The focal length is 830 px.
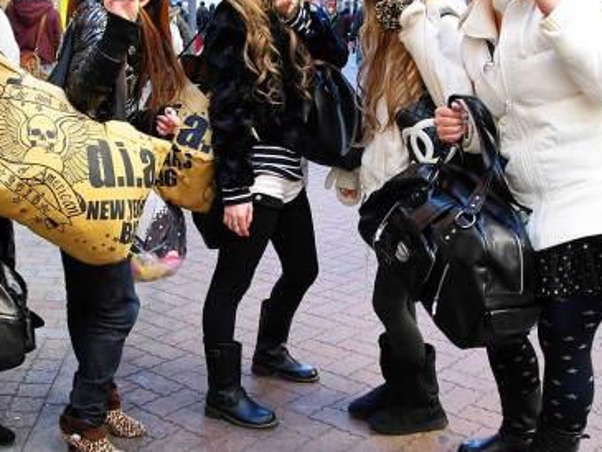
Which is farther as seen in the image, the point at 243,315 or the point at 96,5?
the point at 243,315

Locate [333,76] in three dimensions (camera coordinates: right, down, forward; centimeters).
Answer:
(13, -58, 317)

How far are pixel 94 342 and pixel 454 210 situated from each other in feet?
4.44

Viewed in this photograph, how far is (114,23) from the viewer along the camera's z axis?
2475 mm

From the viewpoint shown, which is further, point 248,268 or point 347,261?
point 347,261

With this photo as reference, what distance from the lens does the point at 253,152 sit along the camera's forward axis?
3122 mm

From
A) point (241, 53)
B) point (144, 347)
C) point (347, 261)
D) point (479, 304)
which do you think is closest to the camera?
point (479, 304)

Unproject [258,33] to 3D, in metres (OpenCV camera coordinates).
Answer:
(-0.15, -0.69, 2.94)

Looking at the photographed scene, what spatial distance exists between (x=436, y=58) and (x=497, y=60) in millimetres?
292

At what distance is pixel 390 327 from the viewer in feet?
10.6

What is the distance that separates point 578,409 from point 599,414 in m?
1.06

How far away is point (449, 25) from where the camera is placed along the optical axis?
2.86 meters

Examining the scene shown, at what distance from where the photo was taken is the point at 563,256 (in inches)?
99.6

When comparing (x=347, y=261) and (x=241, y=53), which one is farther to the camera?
(x=347, y=261)

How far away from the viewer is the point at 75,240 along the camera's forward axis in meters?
2.50

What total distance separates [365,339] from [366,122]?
5.56ft

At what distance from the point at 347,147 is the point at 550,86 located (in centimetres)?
89

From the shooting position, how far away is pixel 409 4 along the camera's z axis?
9.35ft

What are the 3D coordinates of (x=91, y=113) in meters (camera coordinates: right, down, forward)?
(-0.67, -0.36, 2.62)

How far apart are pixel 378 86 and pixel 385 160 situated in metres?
0.27

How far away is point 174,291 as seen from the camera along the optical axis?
512 cm

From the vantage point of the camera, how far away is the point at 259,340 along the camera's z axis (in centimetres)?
389

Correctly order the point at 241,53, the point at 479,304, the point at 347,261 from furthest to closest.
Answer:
the point at 347,261 → the point at 241,53 → the point at 479,304
